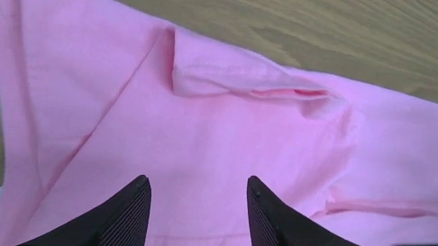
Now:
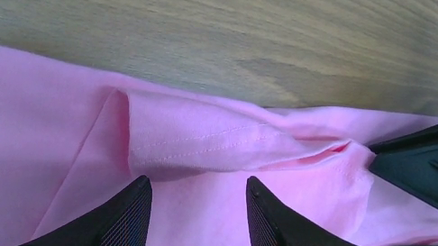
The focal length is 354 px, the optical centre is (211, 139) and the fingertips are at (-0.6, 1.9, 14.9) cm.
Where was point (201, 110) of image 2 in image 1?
[223, 47]
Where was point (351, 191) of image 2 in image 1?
[344, 141]
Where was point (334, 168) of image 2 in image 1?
[330, 122]
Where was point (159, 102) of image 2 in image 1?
[194, 37]
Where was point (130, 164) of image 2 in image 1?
[173, 76]
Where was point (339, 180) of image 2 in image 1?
[334, 131]
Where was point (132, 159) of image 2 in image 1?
[175, 71]
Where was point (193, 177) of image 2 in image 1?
[216, 97]
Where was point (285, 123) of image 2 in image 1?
[288, 75]
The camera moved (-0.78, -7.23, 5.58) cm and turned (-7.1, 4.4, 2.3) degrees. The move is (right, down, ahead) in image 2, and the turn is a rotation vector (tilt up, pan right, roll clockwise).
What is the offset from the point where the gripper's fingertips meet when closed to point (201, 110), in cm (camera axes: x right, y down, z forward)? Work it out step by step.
Same point in image 1: (223, 47)
Lens distortion: small
Corrected for the turn = (223, 47) rotated by (7.1, -4.4, -2.3) degrees = (191, -2)
Parallax in y = -2 - 110 = -112 px
Pixels from centre = -2 - 139 = -141 px
Depth = (focal length * move down - pixels from centre * move ahead) / parallax = (354 * (-7.23) - (-141) * 5.58) / (-112) = (-2559.42 - (-786.78)) / (-112) = -1772.64 / (-112) = 15.8 cm
Right of the camera = (x - centre x) * depth / focal length = (201 - 211) * 15.8 / 354 = -0.4 cm
Down from the camera = (y - centre y) * depth / focal length = (110 - 139) * 15.8 / 354 = -1.3 cm
From the fingertips = (right, down, depth) - fingertips = (-0.4, -1.3, 15.8) - (-0.6, 1.9, 14.9) = (0.2, -3.2, 0.9) cm
Between the fingers? no
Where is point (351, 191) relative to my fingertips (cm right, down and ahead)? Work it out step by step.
Same point in image 1: (344, 141)
Lens distortion: small
Corrected for the turn = (344, 141) rotated by (7.1, -4.4, -2.3) degrees = (314, 93)
Parallax in y = 93 - 191 = -98 px
Pixels from centre = 93 - 139 = -46 px
Depth = (focal length * move down - pixels from centre * move ahead) / parallax = (354 * (-7.23) - (-46) * 5.58) / (-98) = (-2559.42 - (-256.68)) / (-98) = -2302.74 / (-98) = 23.5 cm
Right of the camera = (x - centre x) * depth / focal length = (351 - 211) * 23.5 / 354 = 9.3 cm
Down from the camera = (y - centre y) * depth / focal length = (191 - 139) * 23.5 / 354 = 3.5 cm
From the fingertips = (right, down, depth) - fingertips = (9.3, 3.5, 23.5) - (-0.6, 1.9, 14.9) = (9.9, 1.6, 8.6) cm
Between the fingers? no
